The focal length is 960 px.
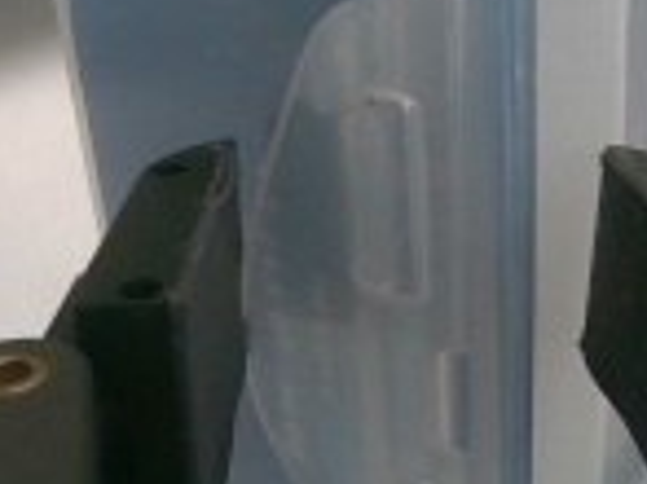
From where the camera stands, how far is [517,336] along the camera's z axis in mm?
121

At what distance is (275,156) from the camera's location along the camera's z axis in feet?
0.451

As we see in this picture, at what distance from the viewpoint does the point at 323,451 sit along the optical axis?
6.21 inches

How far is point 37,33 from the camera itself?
0.277 meters

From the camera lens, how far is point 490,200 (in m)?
0.113

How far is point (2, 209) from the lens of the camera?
237 mm

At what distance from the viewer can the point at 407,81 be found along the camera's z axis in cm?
11.3

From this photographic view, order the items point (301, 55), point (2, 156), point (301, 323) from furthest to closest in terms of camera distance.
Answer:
point (2, 156) > point (301, 323) > point (301, 55)

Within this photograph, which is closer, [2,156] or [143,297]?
[143,297]

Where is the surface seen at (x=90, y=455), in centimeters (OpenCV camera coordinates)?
(-1.6, 1.5, 6.8)

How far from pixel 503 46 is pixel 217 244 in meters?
0.038

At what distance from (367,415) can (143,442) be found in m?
0.066

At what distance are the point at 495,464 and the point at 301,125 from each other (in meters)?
0.054

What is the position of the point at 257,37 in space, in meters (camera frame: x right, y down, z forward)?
(-0.009, -0.029, 0.134)

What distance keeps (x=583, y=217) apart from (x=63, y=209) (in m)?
0.142

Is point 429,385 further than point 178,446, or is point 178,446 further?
point 429,385

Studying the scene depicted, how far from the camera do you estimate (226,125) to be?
0.147 m

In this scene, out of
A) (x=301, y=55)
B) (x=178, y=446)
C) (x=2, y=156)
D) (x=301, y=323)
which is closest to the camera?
(x=178, y=446)

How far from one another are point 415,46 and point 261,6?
3.0cm

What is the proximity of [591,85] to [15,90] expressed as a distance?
17.0 cm

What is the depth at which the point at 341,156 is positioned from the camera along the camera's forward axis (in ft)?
0.413

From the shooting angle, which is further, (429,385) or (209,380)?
(429,385)

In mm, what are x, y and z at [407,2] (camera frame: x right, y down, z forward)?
(10, -27, 109)
